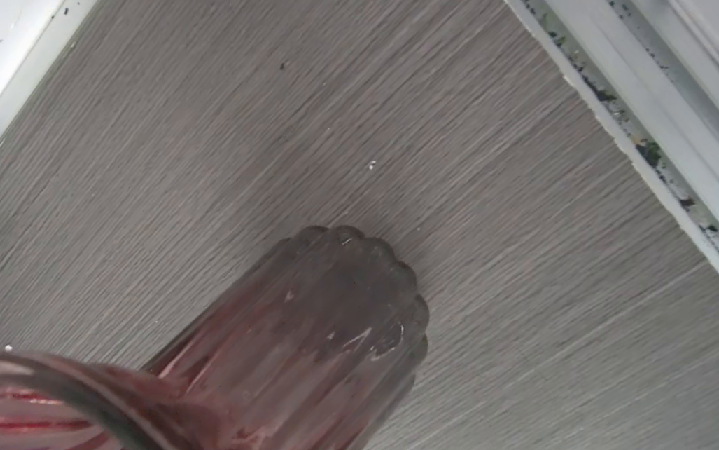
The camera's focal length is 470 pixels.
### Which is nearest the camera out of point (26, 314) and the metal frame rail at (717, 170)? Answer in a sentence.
Of point (26, 314) and the metal frame rail at (717, 170), nearest the camera position is the metal frame rail at (717, 170).

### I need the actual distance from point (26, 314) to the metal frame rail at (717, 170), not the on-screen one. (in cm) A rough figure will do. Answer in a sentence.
Point (26, 314) and the metal frame rail at (717, 170) sit about 44 cm from each other.

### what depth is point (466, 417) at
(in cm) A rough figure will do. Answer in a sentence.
Point (466, 417) sits 28 cm from the camera.

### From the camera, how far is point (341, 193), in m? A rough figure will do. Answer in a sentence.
Along the camera's viewing axis, point (341, 193) is 0.28 m out.

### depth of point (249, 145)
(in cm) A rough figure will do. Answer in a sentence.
The distance between the lens and point (249, 145) is 29 cm.

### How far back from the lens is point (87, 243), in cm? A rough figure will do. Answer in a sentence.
The estimated depth of point (87, 243) from the camera is 31 cm.

